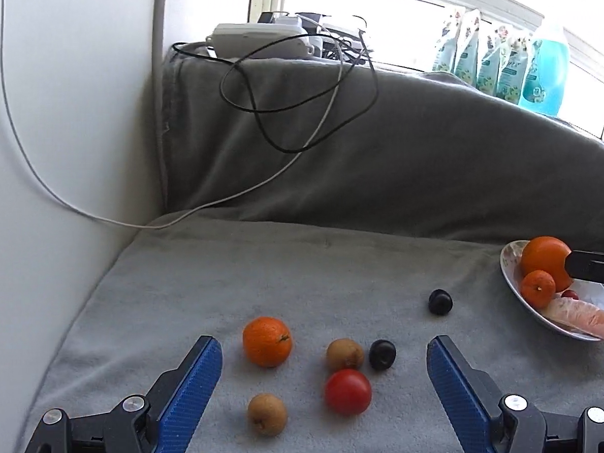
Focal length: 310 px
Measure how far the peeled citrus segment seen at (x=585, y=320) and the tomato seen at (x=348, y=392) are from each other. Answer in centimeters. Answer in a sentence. The peeled citrus segment seen at (x=585, y=320) and the tomato seen at (x=348, y=392) are 27 centimeters apart.
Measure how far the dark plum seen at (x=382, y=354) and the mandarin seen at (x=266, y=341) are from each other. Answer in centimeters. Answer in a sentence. The dark plum seen at (x=382, y=354) and the mandarin seen at (x=266, y=341) are 9 centimeters apart.
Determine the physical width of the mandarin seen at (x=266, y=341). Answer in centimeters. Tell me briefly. For the mandarin seen at (x=266, y=341), the width is 4 centimeters.
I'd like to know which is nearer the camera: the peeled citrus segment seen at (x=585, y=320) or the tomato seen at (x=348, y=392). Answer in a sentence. Comparing the peeled citrus segment seen at (x=585, y=320) and the tomato seen at (x=348, y=392), the smaller distance from the camera belongs to the tomato.
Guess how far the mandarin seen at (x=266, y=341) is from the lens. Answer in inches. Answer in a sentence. The distance between the lens and the mandarin seen at (x=266, y=341) is 8 inches.
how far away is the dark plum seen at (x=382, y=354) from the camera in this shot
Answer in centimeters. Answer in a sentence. The estimated depth of the dark plum seen at (x=382, y=354) from the camera is 22 centimeters.
